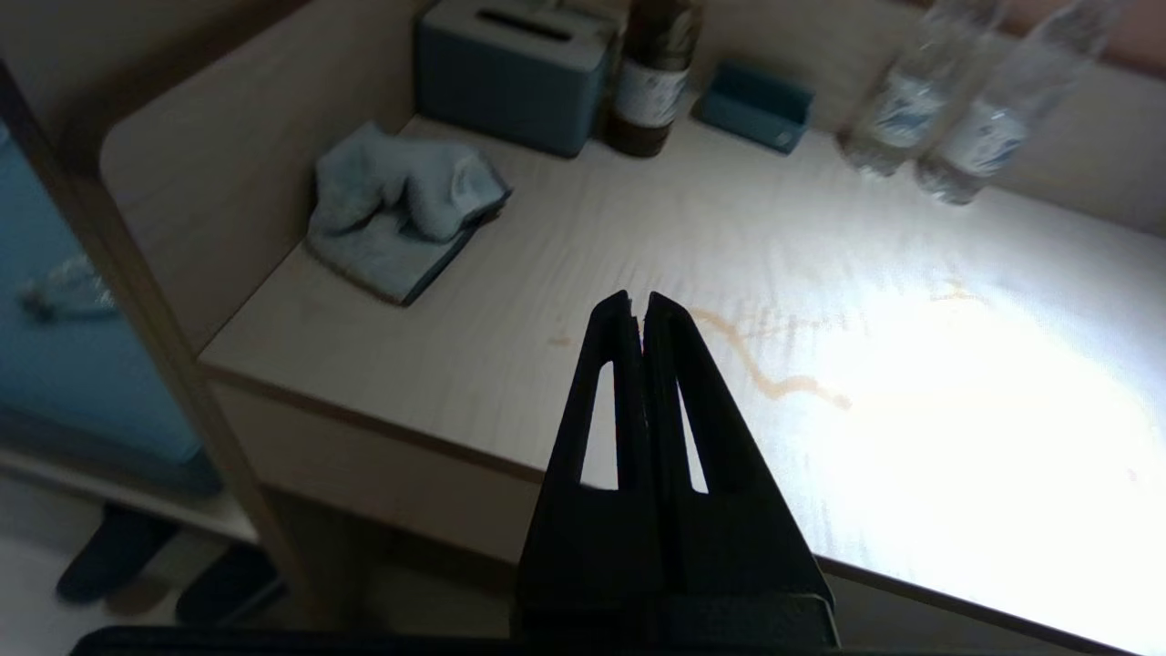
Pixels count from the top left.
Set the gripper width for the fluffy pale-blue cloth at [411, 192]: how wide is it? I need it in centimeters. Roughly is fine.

11 centimeters

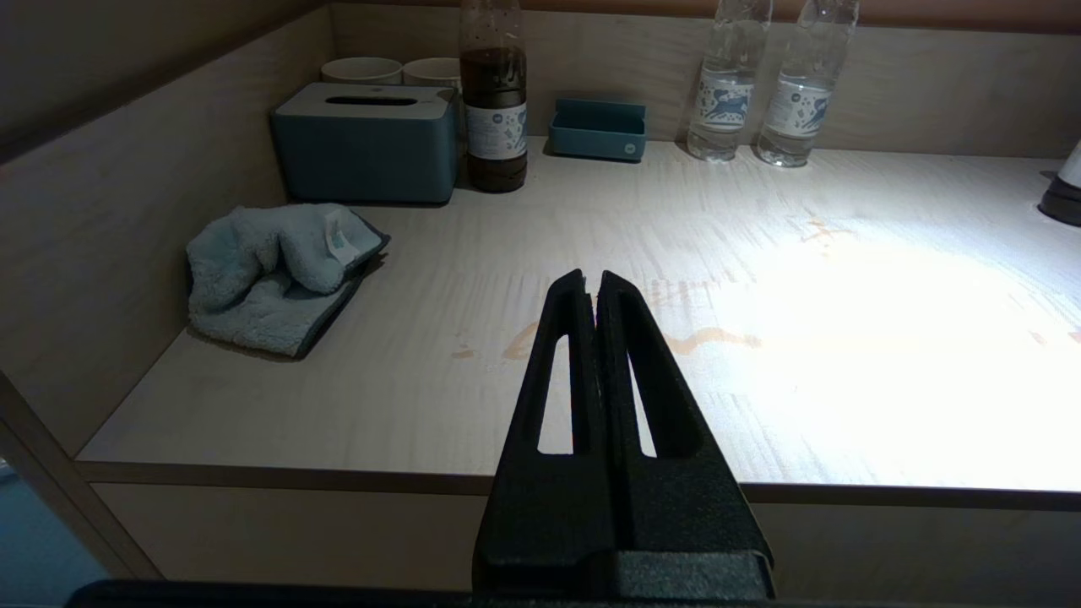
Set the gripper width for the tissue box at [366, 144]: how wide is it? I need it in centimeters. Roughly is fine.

16 centimeters

